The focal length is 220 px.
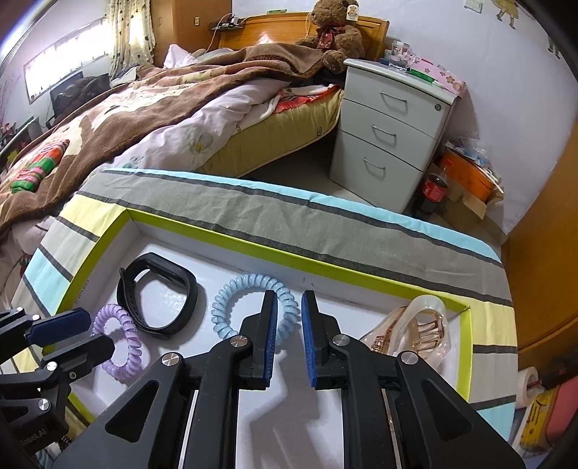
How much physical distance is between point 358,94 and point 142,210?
30.61 inches

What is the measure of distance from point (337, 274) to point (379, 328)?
1.63 inches

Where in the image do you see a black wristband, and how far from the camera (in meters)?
(159,296), 0.139 meters

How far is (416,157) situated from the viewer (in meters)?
0.646

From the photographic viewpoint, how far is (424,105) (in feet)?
1.650

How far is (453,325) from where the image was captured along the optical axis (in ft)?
0.388

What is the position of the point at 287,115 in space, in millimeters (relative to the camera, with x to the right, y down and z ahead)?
(-2, -411, 641)

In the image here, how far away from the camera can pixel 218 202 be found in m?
0.196

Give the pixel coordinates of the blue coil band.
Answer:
[253,307]

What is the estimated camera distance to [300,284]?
145mm

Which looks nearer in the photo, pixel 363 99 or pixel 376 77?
pixel 376 77

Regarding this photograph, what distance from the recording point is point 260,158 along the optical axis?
0.661 metres

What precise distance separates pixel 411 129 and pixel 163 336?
81.7cm

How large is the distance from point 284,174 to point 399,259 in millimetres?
885

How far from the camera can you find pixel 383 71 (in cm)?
51.6

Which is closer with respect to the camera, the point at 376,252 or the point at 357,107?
the point at 376,252

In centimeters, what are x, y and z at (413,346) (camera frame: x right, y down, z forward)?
(6.7, 5.5, 9.5)

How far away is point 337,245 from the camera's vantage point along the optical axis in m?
0.175

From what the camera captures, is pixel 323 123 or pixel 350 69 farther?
pixel 323 123
